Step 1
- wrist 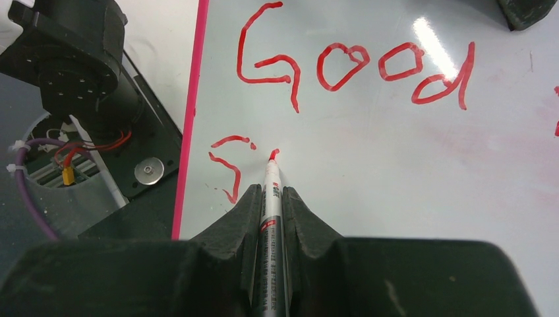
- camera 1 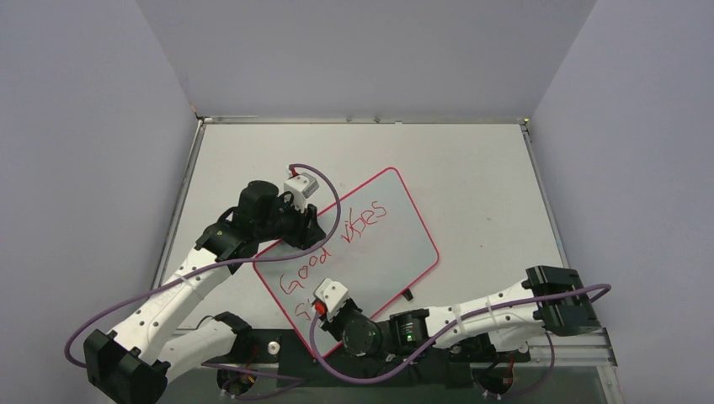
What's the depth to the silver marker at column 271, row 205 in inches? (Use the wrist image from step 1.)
4.7 inches
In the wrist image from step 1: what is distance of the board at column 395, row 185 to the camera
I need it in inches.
7.2 inches
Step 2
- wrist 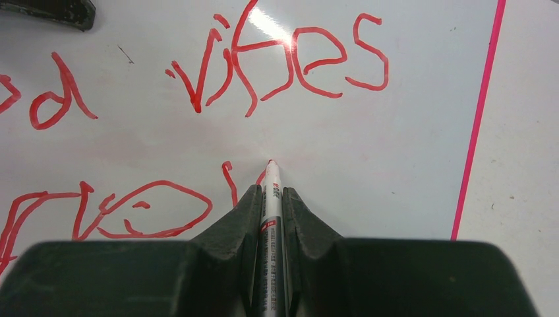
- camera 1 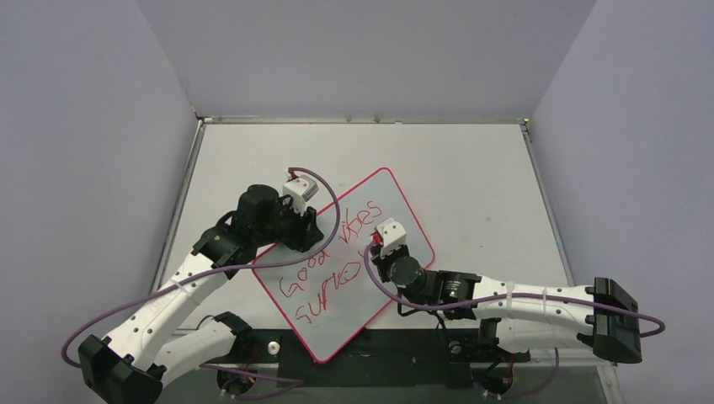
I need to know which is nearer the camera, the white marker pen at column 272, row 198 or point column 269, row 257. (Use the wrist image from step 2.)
point column 269, row 257
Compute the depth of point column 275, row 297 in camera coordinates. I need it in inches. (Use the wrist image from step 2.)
3.3 inches
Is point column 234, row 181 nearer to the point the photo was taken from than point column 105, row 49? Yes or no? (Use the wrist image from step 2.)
no
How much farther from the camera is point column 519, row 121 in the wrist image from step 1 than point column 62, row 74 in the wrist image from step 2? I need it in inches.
1.0 inches
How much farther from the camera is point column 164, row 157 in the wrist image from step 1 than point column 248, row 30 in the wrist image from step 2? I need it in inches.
5.4 inches
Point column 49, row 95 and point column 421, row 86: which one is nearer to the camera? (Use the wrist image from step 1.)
point column 421, row 86
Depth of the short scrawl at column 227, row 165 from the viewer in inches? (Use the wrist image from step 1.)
7.4 inches
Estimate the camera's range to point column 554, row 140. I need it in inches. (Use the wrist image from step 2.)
13.8 inches
